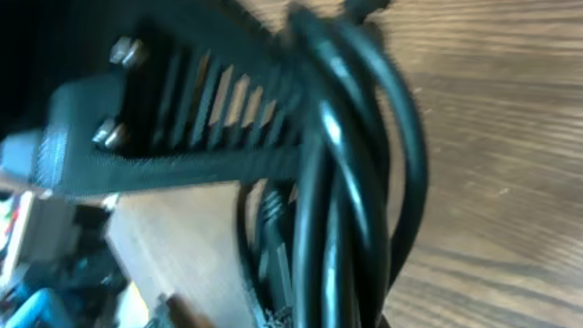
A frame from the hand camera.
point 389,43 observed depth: 32.3 centimeters
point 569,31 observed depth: 21.1 centimeters
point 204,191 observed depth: 54.3 centimeters
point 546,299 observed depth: 19.5 centimeters
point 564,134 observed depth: 20.2 centimeters
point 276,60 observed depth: 11.4 centimeters
